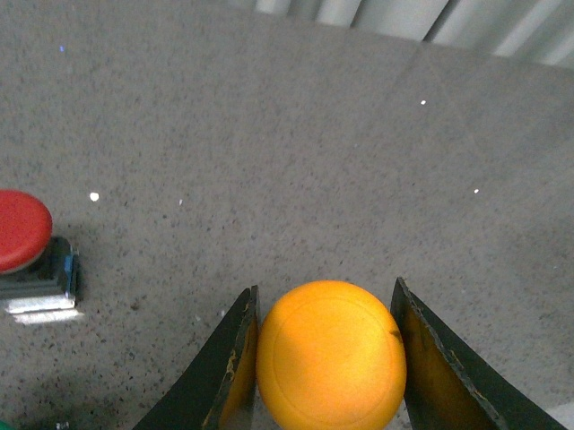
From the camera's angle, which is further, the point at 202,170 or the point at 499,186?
the point at 499,186

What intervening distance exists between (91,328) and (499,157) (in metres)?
0.437

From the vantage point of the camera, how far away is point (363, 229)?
0.295 meters

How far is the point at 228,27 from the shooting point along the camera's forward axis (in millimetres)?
389

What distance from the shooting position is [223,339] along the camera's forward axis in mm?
75

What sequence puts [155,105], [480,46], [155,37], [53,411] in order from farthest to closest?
[480,46], [155,37], [155,105], [53,411]

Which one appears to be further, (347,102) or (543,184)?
(543,184)

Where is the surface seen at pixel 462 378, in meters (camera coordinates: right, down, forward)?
(0.033, 0.029, 0.066)

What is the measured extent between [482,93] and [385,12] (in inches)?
6.72

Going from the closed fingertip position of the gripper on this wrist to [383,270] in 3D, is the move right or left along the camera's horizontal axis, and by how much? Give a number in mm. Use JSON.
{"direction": "right", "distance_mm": 65}

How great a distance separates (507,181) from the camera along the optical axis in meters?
0.393

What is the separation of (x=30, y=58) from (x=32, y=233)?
0.723 feet

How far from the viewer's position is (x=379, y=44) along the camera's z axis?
47.1 centimetres

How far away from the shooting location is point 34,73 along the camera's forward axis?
27.8cm

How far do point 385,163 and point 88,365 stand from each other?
0.288m

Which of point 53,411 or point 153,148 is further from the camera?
point 153,148

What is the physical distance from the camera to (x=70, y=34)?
1.021 ft

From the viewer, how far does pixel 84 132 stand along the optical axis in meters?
0.263

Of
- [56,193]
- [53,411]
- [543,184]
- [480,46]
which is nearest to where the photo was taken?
[53,411]

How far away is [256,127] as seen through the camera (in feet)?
1.053

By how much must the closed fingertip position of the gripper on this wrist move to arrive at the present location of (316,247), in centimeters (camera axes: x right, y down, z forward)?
(1.2, 0.2, 17.1)

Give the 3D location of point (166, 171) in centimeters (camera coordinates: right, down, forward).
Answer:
(-9.0, -3.6, 26.7)

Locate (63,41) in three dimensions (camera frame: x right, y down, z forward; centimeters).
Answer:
(-19.2, -15.4, 30.4)

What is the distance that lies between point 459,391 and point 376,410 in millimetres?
20

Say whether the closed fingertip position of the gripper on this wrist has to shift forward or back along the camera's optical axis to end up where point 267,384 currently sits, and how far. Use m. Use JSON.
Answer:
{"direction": "back", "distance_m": 0.022}

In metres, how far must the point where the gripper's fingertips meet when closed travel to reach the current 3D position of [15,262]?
0.122
